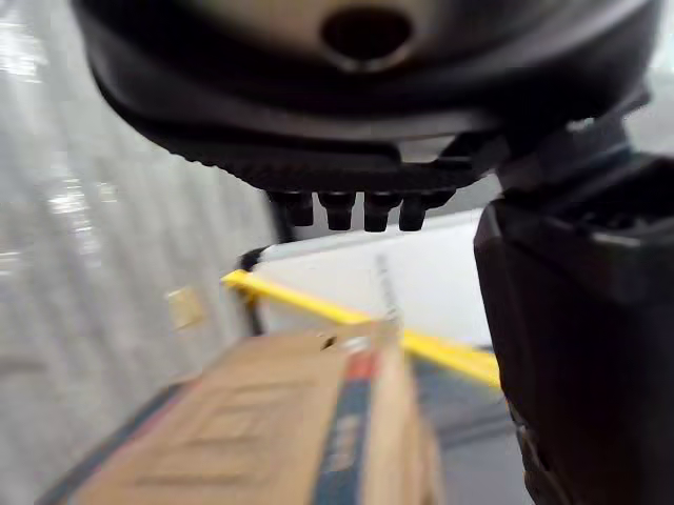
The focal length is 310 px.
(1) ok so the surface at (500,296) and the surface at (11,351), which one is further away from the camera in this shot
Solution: the surface at (11,351)
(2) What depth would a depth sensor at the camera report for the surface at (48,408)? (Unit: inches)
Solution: about 25.4 in
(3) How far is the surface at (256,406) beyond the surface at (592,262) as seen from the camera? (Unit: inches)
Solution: about 26.9 in
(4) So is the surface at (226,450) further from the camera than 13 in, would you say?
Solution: yes
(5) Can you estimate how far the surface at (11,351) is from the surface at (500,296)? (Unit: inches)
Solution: about 35.2 in
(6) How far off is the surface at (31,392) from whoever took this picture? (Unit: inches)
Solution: about 24.3 in
